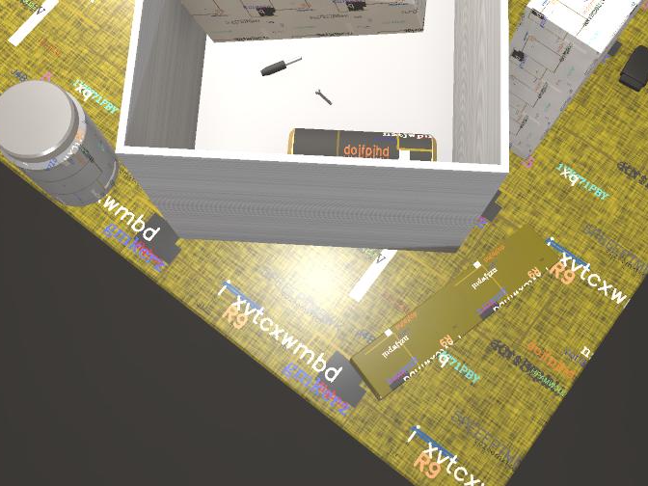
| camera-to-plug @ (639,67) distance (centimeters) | 74.2 |
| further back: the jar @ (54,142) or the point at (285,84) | point at (285,84) |
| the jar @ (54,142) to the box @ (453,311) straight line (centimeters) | 35.9 |
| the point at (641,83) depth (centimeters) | 74.0 |
